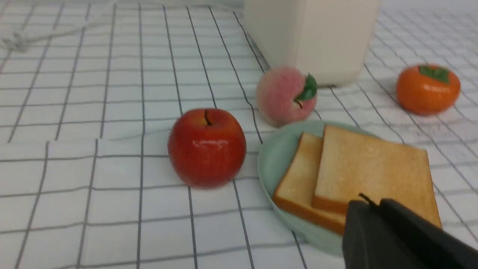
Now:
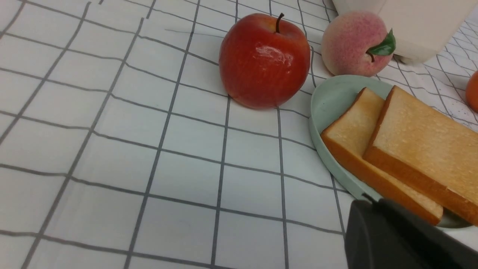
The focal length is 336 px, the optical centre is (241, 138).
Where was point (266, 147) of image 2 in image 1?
[230, 224]
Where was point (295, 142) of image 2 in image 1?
[254, 209]
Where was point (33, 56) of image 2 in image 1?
[12, 213]
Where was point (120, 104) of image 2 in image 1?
[96, 230]
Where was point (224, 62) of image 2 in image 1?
[173, 160]
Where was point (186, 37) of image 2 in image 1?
[138, 141]
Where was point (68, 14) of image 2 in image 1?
[33, 159]
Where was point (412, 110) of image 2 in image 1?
[345, 144]
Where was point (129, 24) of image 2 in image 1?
[87, 149]
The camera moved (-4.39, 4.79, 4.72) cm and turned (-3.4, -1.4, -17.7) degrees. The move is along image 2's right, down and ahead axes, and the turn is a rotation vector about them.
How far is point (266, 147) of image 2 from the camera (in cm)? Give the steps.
In image 1: (230, 224)
Lens distortion: small
Without the rotation = (230, 224) rotated by (3.4, 1.4, 17.7) degrees = (216, 197)
Parallax in x = 216 − 266 = -50 px
Pixels from centre = 216 − 241 = -25 px
Depth = (focal length × move right − pixels from centre × move ahead) ÷ parallax = (336 × (-4.39) − (-25) × 4.72) ÷ (-50) = (-1475.04 − (-118)) ÷ (-50) = -1357.04 ÷ (-50) = 27.1 cm
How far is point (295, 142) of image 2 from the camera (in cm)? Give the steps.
In image 1: (254, 209)
Lens distortion: small
Without the rotation = (254, 209) rotated by (3.4, 1.4, 17.7) degrees = (243, 191)
Parallax in x = 243 − 295 = -52 px
Pixels from centre = 243 − 241 = 2 px
Depth = (focal length × move right − pixels from centre × move ahead) ÷ parallax = (336 × (-4.39) − 2 × 4.72) ÷ (-52) = (-1475.04 − 9.44) ÷ (-52) = -1484.48 ÷ (-52) = 28.5 cm
